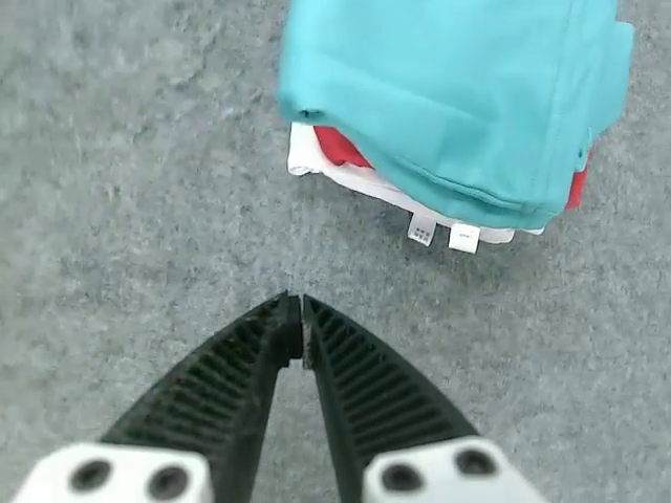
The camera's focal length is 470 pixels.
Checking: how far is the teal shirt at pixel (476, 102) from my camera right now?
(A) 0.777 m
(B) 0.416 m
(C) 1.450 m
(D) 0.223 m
D
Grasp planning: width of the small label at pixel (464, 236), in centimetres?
1.4 cm
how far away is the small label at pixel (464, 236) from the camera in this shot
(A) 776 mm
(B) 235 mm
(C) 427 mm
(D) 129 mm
B
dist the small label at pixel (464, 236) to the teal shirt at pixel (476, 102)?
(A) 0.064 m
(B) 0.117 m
A
